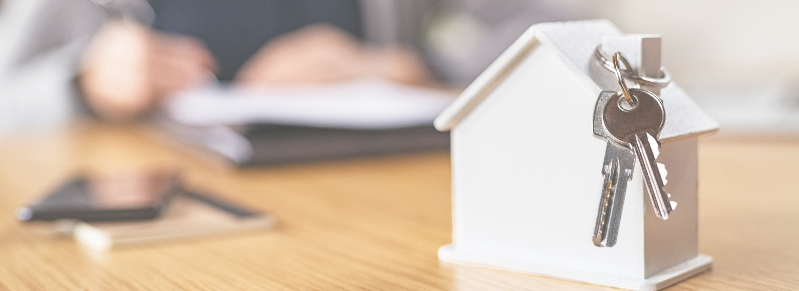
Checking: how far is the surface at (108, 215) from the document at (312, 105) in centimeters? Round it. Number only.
43
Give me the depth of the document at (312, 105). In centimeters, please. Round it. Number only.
100
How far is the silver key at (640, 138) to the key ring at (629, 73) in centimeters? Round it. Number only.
4
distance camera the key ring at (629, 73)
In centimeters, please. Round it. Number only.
46
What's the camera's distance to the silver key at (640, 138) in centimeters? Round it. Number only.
43
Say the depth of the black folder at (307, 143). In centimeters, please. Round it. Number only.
91
